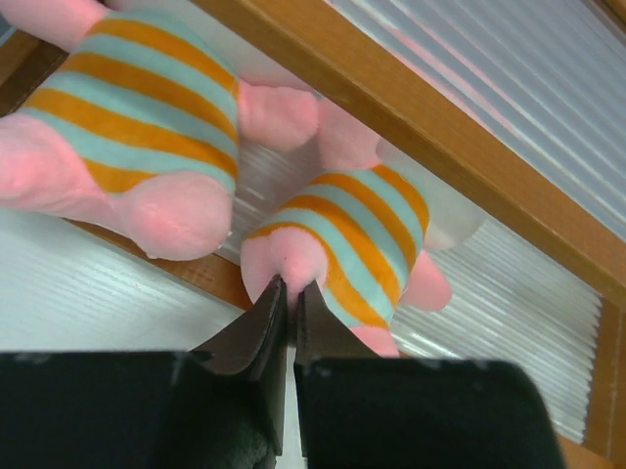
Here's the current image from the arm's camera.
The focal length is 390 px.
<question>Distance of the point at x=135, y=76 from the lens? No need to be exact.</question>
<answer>14 centimeters</answer>
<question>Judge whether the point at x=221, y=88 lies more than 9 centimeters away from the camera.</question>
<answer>yes</answer>
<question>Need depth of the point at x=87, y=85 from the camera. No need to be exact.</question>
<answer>14 centimeters</answer>
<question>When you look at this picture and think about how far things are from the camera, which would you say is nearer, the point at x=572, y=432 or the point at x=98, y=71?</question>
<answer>the point at x=98, y=71</answer>
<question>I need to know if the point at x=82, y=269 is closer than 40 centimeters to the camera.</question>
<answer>yes</answer>
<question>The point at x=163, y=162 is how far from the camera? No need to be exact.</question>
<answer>14 centimeters</answer>
